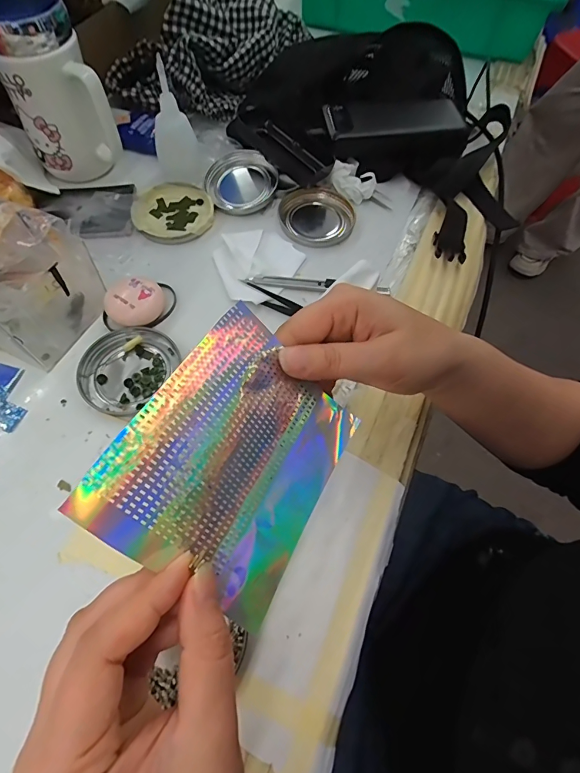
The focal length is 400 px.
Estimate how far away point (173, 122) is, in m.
0.378
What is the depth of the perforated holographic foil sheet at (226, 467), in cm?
19.6
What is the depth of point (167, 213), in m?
0.408
